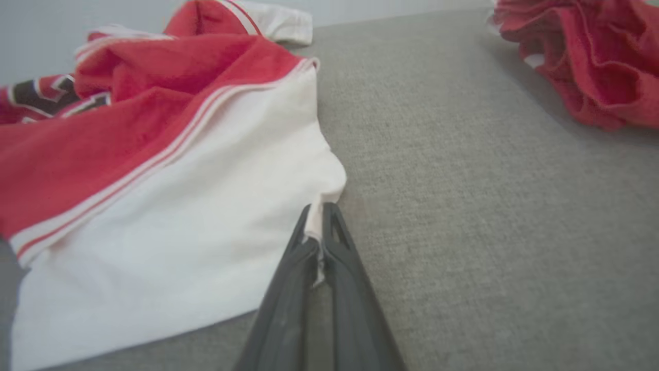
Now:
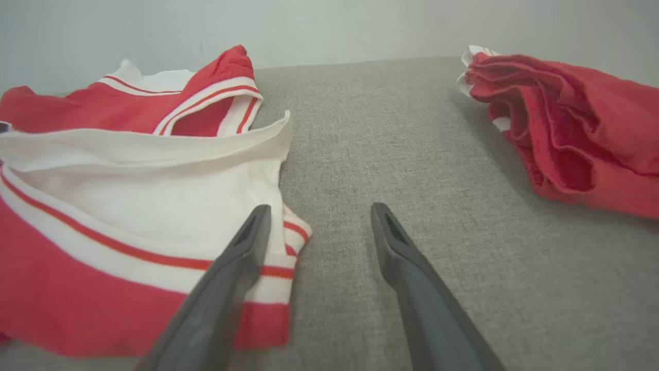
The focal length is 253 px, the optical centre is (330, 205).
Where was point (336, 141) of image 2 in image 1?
[363, 84]
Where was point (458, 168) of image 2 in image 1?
[492, 101]
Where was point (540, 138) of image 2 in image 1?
[579, 58]
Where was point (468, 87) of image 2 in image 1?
[497, 27]
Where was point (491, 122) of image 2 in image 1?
[523, 61]
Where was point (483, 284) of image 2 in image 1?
[526, 200]
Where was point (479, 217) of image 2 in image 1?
[517, 143]
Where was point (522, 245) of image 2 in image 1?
[564, 165]
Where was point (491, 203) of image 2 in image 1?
[529, 130]
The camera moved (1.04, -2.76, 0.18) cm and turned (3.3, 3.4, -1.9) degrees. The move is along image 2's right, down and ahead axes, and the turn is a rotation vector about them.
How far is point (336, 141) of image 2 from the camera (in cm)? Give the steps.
In image 1: (363, 84)
Lens distortion: small
Corrected for the turn = (363, 84) rotated by (-3.3, -3.4, 1.9) degrees = (351, 103)
Disparity in y = 103 − 141 = -38 px
Pixels from centre = 103 − 205 = -102 px
Depth = (focal length × move down − pixels from centre × move ahead) ÷ disparity = (253 × (-2.76) − (-102) × 0.18) ÷ (-38) = (-698.28 − (-18.36)) ÷ (-38) = -679.92 ÷ (-38) = 17.9 cm
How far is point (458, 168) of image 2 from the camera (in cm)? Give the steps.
In image 1: (492, 101)
Lens distortion: small
Corrected for the turn = (492, 101) rotated by (-3.3, -3.4, 1.9) degrees = (471, 126)
Disparity in y = 126 − 168 = -42 px
Pixels from centre = 126 − 205 = -79 px
Depth = (focal length × move down − pixels from centre × move ahead) ÷ disparity = (253 × (-2.76) − (-79) × 0.18) ÷ (-42) = (-698.28 − (-14.22)) ÷ (-42) = -684.06 ÷ (-42) = 16.3 cm
